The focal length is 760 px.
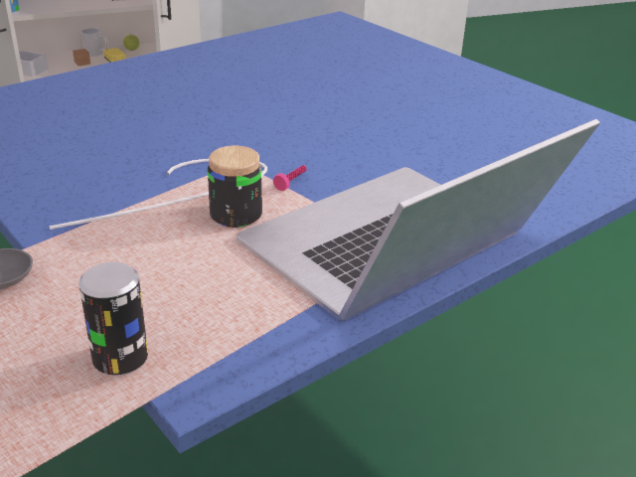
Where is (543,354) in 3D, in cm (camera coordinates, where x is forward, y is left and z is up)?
(200.1, -58.2, -30.0)

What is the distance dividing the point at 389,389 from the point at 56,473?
2.588 feet

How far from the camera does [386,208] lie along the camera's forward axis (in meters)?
1.204

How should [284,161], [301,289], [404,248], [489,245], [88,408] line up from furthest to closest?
[284,161] > [489,245] > [301,289] > [404,248] > [88,408]

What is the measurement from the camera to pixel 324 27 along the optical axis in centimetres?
199.5

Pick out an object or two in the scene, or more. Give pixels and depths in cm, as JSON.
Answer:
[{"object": "bolt", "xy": [284, 181], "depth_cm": 124.8}, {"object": "can", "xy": [114, 318], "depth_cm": 83.7}]

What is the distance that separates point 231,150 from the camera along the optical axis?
115.4 cm

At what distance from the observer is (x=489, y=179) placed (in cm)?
91.0

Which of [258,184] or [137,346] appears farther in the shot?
[258,184]

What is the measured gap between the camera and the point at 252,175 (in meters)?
1.128

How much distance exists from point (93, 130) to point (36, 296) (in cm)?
51.9

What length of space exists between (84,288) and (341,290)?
1.132 feet

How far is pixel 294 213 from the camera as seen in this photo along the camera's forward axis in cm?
118.4

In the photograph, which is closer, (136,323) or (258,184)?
(136,323)

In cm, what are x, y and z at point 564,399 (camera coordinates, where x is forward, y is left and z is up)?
(186.4, -59.5, -38.9)

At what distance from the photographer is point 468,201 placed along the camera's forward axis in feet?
3.032

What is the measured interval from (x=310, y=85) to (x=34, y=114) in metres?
0.574

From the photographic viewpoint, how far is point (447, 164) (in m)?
1.363
